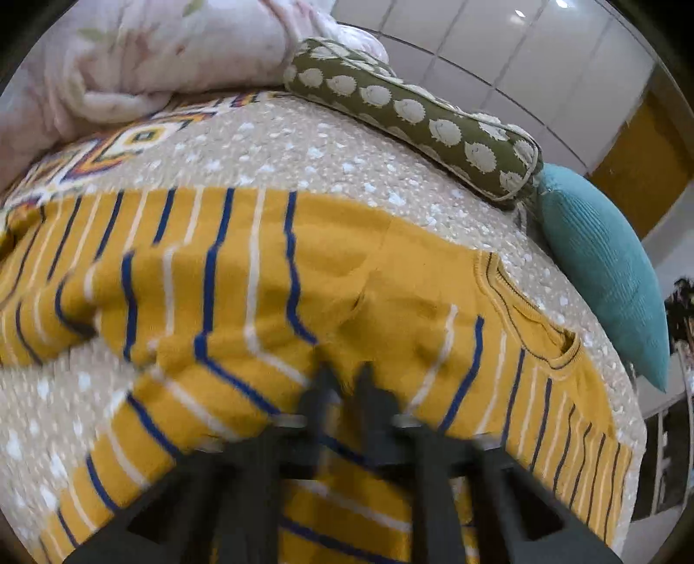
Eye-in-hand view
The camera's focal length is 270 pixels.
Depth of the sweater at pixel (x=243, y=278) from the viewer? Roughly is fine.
12 centimeters
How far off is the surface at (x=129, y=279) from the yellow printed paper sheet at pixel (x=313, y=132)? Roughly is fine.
no yellow printed paper sheet in this image
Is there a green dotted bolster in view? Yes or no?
yes
